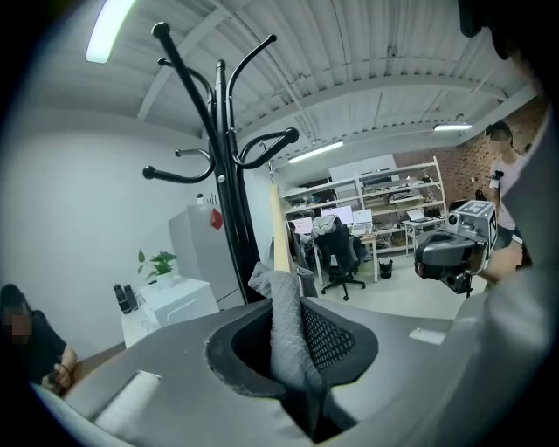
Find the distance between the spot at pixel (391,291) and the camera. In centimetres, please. Around 130cm.
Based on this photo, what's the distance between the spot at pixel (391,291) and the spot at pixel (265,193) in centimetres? Around 261cm.
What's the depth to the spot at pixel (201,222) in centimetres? Around 95cm.
